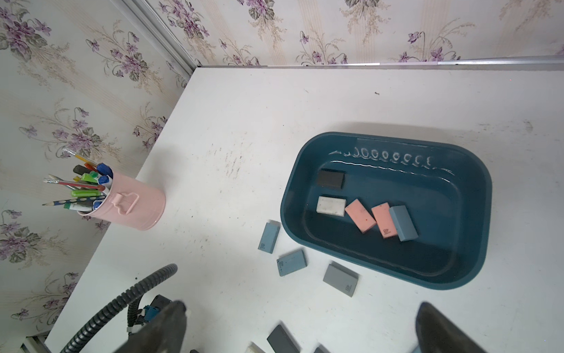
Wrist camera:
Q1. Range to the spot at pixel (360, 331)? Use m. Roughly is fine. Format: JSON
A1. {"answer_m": 0.29}

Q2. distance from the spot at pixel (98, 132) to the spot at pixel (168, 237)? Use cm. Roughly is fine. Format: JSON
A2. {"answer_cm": 32}

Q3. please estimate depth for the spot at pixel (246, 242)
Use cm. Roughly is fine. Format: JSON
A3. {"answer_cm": 41}

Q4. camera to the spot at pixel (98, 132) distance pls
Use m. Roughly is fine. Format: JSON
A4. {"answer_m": 0.59}

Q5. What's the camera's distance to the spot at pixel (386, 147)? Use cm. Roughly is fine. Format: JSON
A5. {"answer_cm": 32}

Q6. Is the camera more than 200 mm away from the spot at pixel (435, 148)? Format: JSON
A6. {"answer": true}

